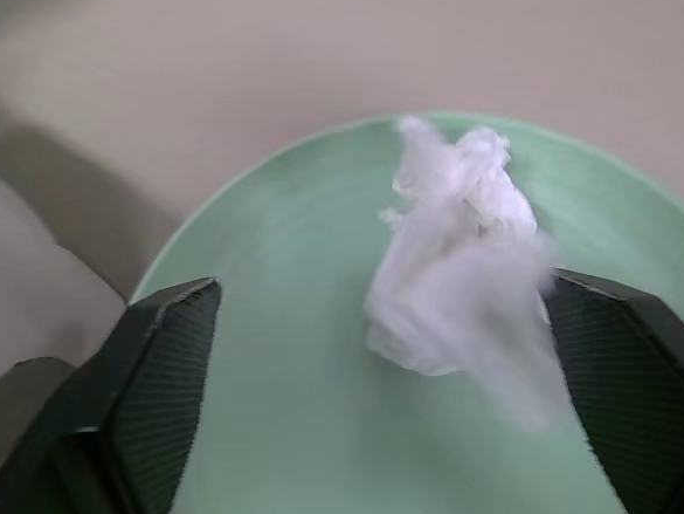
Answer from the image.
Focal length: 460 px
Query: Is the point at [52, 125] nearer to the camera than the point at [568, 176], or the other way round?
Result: the point at [568, 176]
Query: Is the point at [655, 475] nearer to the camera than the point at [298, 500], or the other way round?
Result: the point at [655, 475]
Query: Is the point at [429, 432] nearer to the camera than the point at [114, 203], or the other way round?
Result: the point at [429, 432]
